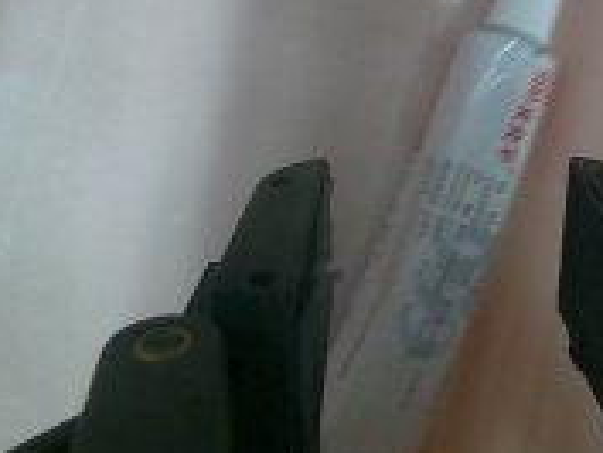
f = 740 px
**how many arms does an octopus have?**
An octopus has eight arms.

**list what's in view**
black gripper fingers, white tube, pale surface

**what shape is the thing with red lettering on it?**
It's a long, slim tube with a narrower end at the top.

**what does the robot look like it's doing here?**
probably picking something up

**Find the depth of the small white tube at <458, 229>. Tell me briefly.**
Looks like 166mm.

